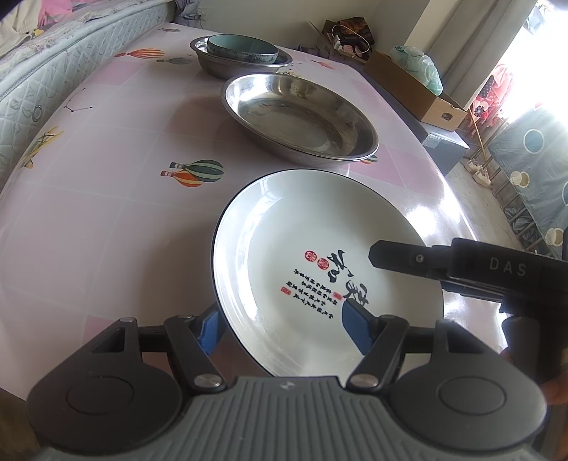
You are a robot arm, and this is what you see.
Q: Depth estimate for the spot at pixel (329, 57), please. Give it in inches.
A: 54.1 inches.
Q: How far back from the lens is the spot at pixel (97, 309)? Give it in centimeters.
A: 13.7 centimeters.
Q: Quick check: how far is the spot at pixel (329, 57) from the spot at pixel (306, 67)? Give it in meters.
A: 1.195 meters.
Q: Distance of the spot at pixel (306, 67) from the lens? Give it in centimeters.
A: 49.6 centimeters.
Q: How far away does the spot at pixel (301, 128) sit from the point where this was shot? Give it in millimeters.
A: 316 millimeters.
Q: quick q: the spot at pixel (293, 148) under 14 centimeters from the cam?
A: No.
